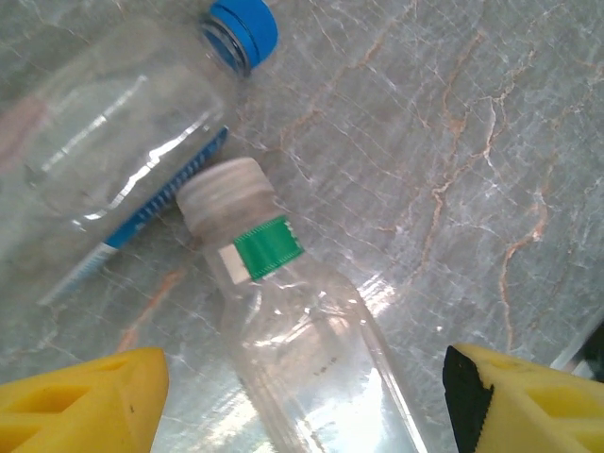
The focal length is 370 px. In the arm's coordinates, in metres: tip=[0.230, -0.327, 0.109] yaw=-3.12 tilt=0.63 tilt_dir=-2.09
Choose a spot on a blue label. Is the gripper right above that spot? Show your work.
Blue label: pixel (133, 226)
Where the gripper would land: (249, 322)
Gap right in the picture ≈ -0.045 m
Gap up in the picture ≈ 0.040 m
Picture right, in the arm's axes = (cos(yaw), sin(yaw)) = (cos(-3.12), sin(-3.12)) = (-1.000, -0.022)
Picture up, in the arm's axes = (-sin(yaw), cos(yaw)) = (0.022, -1.000)
Move = gap right × picture right + gap up × picture up = -0.045 × (-1.000, -0.022) + 0.040 × (0.022, -1.000) = (0.046, -0.039) m
Goal = tip + move = (0.230, -0.327) + (0.046, -0.039) = (0.276, -0.366) m
Distance to move = √(0.046² + (-0.039)²) = 0.060 m
Lined up (within 0.02 m)? 0.060 ≥ 0.02, so no
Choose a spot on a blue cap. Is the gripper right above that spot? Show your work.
Blue cap: pixel (248, 19)
Where the gripper would land: (249, 322)
Gap right in the picture ≈ -0.003 m
Gap up in the picture ≈ 0.125 m
Picture right, in the arm's axes = (cos(yaw), sin(yaw)) = (cos(-3.12), sin(-3.12)) = (-1.000, -0.022)
Picture up, in the arm's axes = (-sin(yaw), cos(yaw)) = (0.022, -1.000)
Move = gap right × picture right + gap up × picture up = -0.003 × (-1.000, -0.022) + 0.125 × (0.022, -1.000) = (0.006, -0.125) m
Goal = tip + move = (0.230, -0.327) + (0.006, -0.125) = (0.236, -0.452) m
Distance to move = √(0.006² + (-0.125)²) = 0.125 m
Lined up (within 0.02 m)? 0.125 ≥ 0.02, so no
